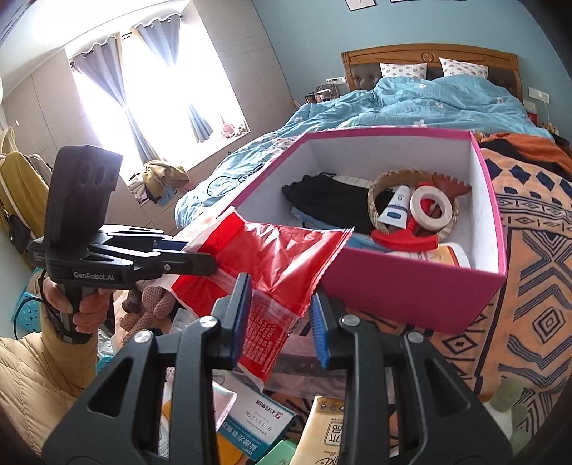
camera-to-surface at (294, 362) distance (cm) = 18.0
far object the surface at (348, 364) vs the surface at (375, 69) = surface at (375, 69)
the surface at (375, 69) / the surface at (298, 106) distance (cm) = 126.9
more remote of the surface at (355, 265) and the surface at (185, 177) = surface at (185, 177)
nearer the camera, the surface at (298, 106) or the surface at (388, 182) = surface at (388, 182)
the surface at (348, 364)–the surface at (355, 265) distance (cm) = 10.5
